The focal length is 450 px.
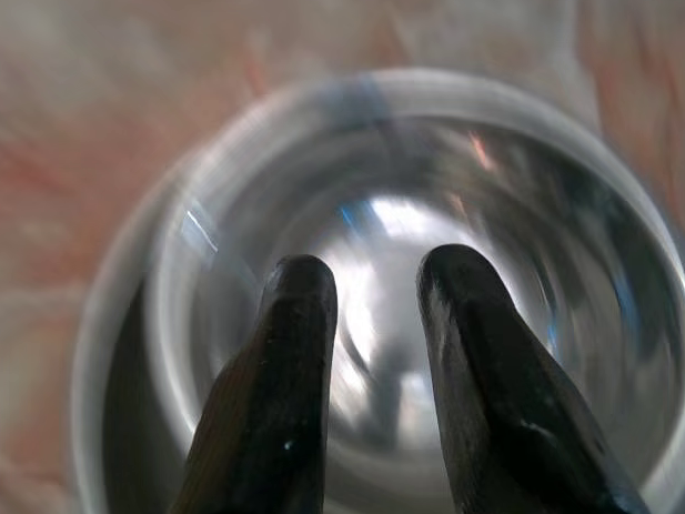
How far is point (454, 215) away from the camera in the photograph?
0.158 m

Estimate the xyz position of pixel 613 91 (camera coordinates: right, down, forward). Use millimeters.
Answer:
(129, -79, 212)

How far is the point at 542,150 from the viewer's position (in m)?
0.174

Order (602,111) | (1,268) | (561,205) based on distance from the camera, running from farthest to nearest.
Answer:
(602,111) → (1,268) → (561,205)

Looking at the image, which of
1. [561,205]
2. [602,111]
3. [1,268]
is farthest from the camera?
[602,111]

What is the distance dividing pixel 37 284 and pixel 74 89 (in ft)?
0.318

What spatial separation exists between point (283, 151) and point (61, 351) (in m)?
0.105

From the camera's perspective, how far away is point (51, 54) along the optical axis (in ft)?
0.714

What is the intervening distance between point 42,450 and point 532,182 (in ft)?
0.622

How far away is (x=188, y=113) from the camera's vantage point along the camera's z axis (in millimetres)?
204

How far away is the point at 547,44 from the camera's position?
0.735 feet

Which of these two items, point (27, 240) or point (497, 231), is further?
point (27, 240)

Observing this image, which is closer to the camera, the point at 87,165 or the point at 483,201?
the point at 483,201

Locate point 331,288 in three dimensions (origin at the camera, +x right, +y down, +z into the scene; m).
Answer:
(-0.002, 0.007, 0.094)

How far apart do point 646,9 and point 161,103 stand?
254 millimetres

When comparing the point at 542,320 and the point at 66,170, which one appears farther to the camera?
the point at 66,170

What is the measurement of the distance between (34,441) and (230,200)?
0.331 ft

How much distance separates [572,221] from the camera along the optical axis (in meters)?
0.145

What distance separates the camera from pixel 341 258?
0.158 metres

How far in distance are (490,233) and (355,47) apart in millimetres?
124

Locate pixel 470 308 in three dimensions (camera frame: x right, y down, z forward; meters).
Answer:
(0.021, 0.008, 0.074)

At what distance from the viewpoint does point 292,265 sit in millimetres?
94

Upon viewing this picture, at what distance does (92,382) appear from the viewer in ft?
0.496
